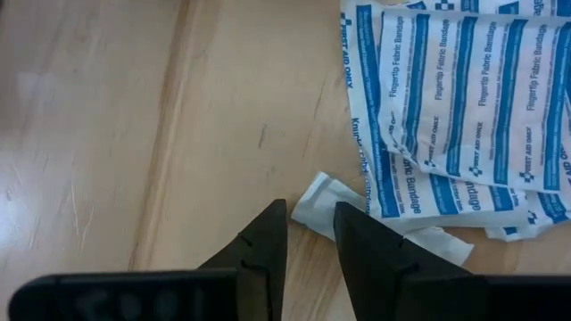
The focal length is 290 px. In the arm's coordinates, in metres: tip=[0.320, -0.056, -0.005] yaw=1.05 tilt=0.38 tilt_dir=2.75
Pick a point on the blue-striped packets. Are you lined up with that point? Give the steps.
Blue-striped packets: pixel (455, 98)
Going straight down, the gripper lands at: (314, 213)
Gap right in the image ≈ 0.045 m
Gap up in the image ≈ 0.040 m
Image right, in the arm's axes = (cos(yaw), sin(yaw)) = (cos(1.05), sin(1.05)) = (0.498, 0.867)
Image up, in the arm's axes = (-sin(yaw), cos(yaw)) = (-0.867, 0.498)
Move = gap right * image right + gap up * image up = 0.045 * (0.498, 0.867) + 0.040 * (-0.867, 0.498) = (-0.012, 0.059) m
Goal = tip + move = (0.320, -0.056) + (-0.012, 0.059) = (0.308, 0.003) m
Distance to move = sqrt((-0.012)^2 + 0.059^2) = 0.060 m
Lined up (within 0.02 m)? 0.060 >= 0.02, so no
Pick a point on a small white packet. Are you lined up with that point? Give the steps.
Small white packet: pixel (312, 192)
Going straight down, the gripper lands at: (314, 213)
Gap right in the image ≈ -0.001 m
Gap up in the image ≈ 0.009 m
Image right, in the arm's axes = (cos(yaw), sin(yaw)) = (cos(1.05), sin(1.05)) = (0.498, 0.867)
Image up, in the arm's axes = (-sin(yaw), cos(yaw)) = (-0.867, 0.498)
Move = gap right * image right + gap up * image up = -0.001 * (0.498, 0.867) + 0.009 * (-0.867, 0.498) = (-0.008, 0.004) m
Goal = tip + move = (0.320, -0.056) + (-0.008, 0.004) = (0.312, -0.052) m
Distance to move = sqrt((-0.008)^2 + 0.004^2) = 0.009 m
Lined up (within 0.02 m)? 0.009 < 0.02, so yes
